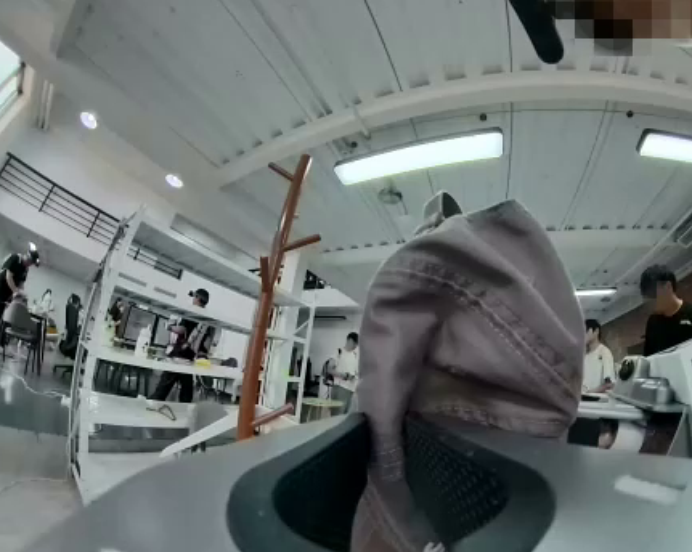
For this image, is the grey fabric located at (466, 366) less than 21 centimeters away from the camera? yes
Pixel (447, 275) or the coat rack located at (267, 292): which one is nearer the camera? pixel (447, 275)
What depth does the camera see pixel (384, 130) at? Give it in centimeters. 176.6 centimeters
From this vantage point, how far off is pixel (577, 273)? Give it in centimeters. 296.0 centimeters
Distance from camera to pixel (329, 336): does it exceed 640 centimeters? no
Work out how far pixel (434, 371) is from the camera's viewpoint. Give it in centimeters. 10.1 centimeters
